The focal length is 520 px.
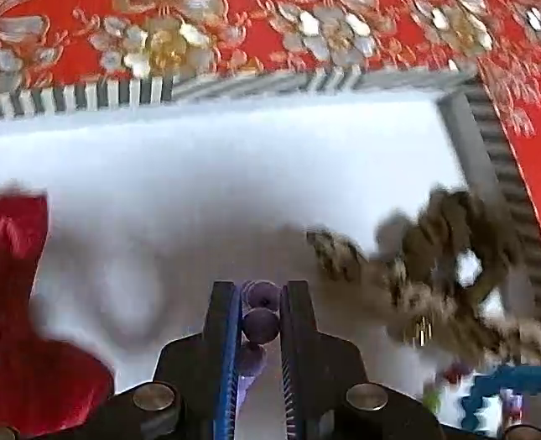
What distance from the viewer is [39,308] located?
21.5 cm

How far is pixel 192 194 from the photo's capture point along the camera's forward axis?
249mm

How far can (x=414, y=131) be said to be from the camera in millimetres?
295

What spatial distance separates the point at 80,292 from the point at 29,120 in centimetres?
8.5

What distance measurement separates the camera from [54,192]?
0.231 m

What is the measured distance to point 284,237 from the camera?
0.839 ft

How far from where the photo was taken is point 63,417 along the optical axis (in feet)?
0.533

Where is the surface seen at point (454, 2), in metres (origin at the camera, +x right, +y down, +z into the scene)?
(0.140, -0.161, 0.347)

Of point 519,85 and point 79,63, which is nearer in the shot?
point 79,63

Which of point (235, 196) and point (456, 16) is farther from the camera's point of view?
point (456, 16)

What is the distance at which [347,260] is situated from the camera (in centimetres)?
23.2

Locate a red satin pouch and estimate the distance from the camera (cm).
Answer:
(10, 298), 19.0 cm

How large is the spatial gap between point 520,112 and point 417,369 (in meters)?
0.199

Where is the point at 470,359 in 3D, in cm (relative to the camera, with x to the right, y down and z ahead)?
(10.3, 7.4, 24.6)

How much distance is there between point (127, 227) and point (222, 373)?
0.515 ft

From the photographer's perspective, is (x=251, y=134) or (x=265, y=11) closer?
(x=251, y=134)

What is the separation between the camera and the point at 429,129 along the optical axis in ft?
0.981

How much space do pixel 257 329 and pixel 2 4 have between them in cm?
24.8
